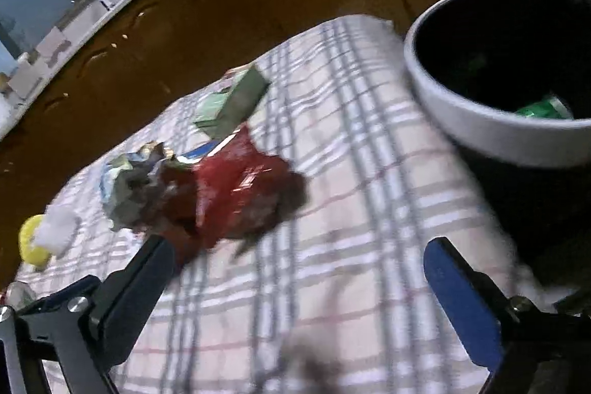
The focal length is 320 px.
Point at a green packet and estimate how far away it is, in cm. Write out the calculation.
Location: (238, 100)
Opposite edges: (202, 132), (262, 72)
Size in pixels = sqrt((262 - 202)^2 + (132 - 72)^2) = 85 px
Actual size: about 9.2 cm
Depth = focal length * actual size / size in pixels = 320 * 9.2 / 85 = 34.6 cm
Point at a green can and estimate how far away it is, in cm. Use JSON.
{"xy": [543, 108], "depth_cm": 21.8}
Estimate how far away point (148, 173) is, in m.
0.225
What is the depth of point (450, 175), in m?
0.153
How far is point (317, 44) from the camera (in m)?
0.327
